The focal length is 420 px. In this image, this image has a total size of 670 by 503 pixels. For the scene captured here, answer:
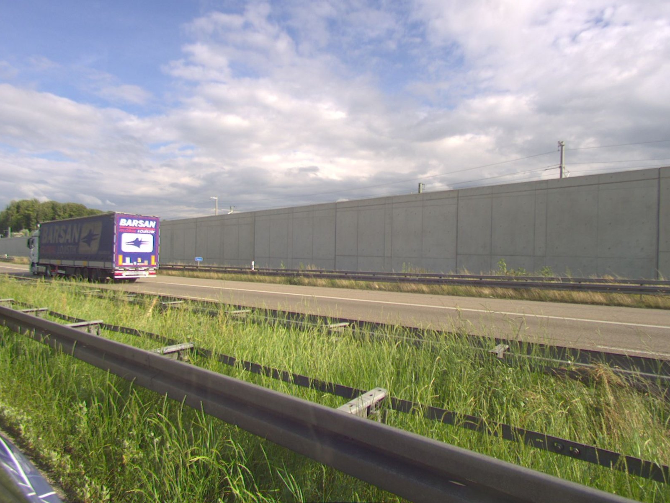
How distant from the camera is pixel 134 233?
22.1m

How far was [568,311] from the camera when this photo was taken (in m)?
12.8

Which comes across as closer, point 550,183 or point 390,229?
point 550,183

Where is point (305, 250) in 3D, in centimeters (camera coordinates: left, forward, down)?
(238, 3436, -11)

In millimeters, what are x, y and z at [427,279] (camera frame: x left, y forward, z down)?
(-4504, 20165, 1309)

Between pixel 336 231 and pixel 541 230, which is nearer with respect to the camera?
pixel 541 230

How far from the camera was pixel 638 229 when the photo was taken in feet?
64.3

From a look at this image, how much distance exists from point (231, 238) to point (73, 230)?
1503cm

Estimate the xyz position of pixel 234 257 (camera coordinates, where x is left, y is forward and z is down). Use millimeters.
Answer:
(9775, 40816, 580)

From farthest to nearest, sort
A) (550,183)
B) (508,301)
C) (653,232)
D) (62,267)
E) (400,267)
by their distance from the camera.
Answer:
(62,267)
(400,267)
(550,183)
(653,232)
(508,301)

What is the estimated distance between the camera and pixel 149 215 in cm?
2274

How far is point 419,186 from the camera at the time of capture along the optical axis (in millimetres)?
65501

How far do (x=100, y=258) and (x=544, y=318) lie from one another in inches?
938

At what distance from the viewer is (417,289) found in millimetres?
20430

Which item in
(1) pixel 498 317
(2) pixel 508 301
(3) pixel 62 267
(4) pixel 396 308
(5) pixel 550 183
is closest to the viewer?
(1) pixel 498 317

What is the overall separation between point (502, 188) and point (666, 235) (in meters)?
7.97

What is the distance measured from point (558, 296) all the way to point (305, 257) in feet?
69.8

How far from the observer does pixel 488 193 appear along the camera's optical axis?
24429mm

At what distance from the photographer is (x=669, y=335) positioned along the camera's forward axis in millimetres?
8534

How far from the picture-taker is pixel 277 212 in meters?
36.8

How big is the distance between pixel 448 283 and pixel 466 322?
370 inches

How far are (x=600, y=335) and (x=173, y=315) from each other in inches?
334

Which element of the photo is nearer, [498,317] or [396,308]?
[498,317]
